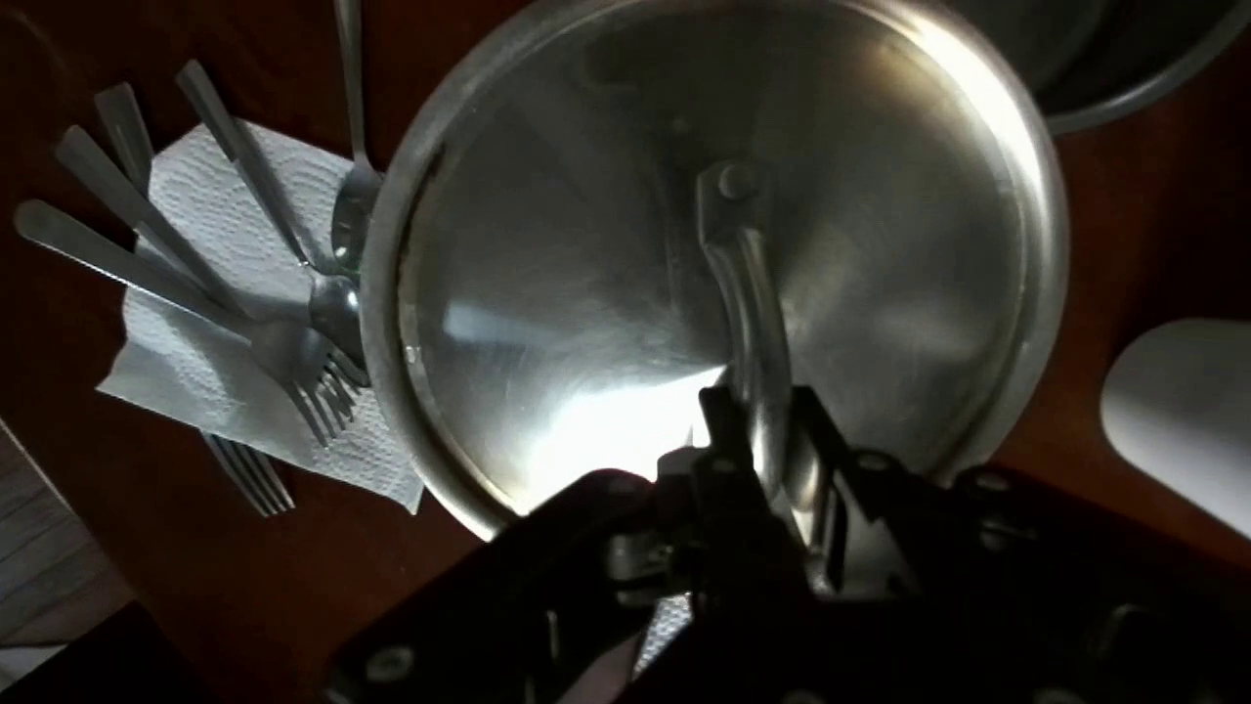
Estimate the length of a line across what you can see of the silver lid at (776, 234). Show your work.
True span ≈ 17.4 cm
Edge pixels: (363, 289), (1065, 197)
Apparent span = √((1065 - 363)² + (289 - 197)²) = 708 px
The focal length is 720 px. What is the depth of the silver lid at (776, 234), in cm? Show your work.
Distance from the camera = focal length × true span / apparent span = 720 × 17.4 / 708 = 17.7 cm
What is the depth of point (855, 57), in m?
0.17
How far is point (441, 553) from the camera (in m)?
0.36
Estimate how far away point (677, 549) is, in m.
0.12
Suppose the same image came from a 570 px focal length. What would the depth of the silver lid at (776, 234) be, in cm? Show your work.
Distance from the camera = focal length × true span / apparent span = 570 × 17.4 / 708 = 14.0 cm
